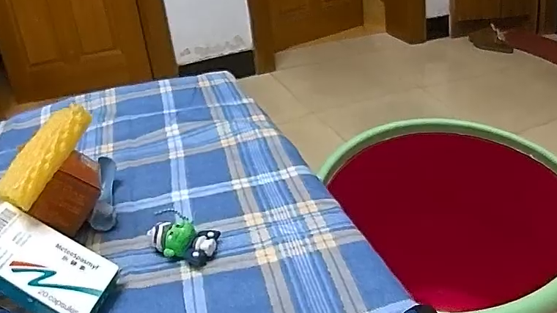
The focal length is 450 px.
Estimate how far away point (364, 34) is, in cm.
234.4
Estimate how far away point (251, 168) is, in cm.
36.4
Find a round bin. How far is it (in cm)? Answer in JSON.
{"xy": [487, 230], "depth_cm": 41.2}
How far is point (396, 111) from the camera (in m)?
1.566
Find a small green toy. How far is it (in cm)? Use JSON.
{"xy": [178, 240], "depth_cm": 28.1}
